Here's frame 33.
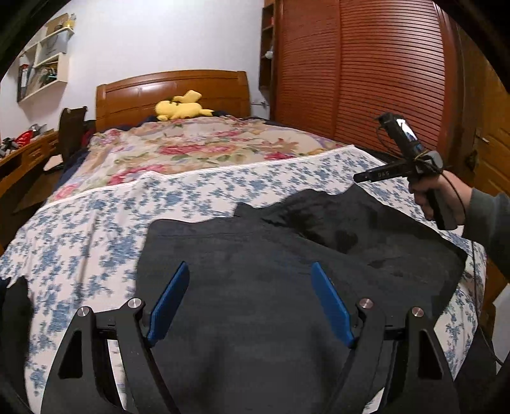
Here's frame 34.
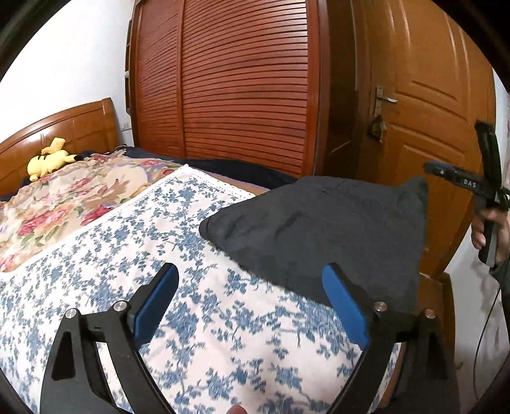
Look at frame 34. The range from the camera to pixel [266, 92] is 21.1 in.
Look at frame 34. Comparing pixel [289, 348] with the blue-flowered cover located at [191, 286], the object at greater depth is the blue-flowered cover located at [191, 286].
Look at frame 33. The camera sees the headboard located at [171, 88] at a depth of 50.4 in.
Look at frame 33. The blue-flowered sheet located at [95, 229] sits 11.7 in from the camera.
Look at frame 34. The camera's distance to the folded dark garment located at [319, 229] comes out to 10.9 in.
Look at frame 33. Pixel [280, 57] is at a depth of 47.4 in.
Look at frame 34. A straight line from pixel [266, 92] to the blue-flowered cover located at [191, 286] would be 22.7 in long.
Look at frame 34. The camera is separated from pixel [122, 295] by 10.5 in.
